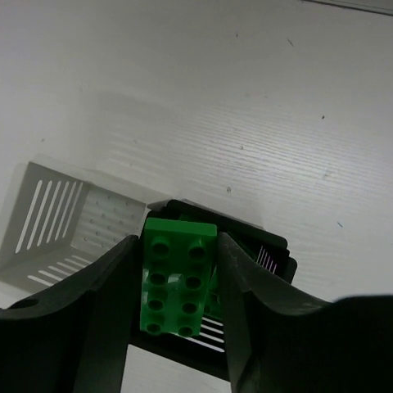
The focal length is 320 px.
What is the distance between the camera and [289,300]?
7.3 centimetres

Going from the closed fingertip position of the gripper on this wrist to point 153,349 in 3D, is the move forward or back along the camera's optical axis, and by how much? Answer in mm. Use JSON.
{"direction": "forward", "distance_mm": 31}

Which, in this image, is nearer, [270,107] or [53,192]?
[53,192]

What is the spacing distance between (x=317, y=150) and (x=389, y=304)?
0.259 m

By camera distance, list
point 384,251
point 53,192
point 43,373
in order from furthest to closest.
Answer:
1. point 384,251
2. point 53,192
3. point 43,373

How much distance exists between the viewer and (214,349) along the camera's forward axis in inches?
7.51

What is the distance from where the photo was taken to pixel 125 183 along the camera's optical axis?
0.285 metres

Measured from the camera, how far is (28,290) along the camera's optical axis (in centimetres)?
18.9

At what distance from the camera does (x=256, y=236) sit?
0.568ft

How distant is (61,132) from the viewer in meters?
0.289

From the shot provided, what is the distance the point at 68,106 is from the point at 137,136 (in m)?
0.069

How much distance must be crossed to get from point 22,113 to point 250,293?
11.48 inches

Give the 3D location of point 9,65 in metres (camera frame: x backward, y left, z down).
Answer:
(-0.292, 0.172, -0.121)

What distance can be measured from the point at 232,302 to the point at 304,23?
27.0 cm

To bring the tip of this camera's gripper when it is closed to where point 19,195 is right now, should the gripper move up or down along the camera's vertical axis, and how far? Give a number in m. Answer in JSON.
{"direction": "up", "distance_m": 0.021}

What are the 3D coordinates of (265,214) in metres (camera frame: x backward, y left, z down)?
(-0.278, -0.059, 0.015)

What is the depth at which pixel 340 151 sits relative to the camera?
0.893ft

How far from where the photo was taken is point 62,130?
289mm

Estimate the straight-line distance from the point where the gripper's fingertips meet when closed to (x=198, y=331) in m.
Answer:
0.046

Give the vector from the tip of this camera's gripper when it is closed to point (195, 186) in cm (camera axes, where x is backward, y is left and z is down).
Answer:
(-13.3, -0.7, -2.9)

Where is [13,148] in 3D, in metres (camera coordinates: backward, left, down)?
(-0.293, 0.169, -0.044)

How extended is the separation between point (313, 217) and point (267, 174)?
0.175ft

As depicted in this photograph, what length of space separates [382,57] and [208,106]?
0.486ft

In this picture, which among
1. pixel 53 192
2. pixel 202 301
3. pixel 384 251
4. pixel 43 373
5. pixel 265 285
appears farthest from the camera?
pixel 384 251

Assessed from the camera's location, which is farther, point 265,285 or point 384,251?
point 384,251

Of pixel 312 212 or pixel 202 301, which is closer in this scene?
pixel 202 301

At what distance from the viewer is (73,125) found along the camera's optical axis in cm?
28.8
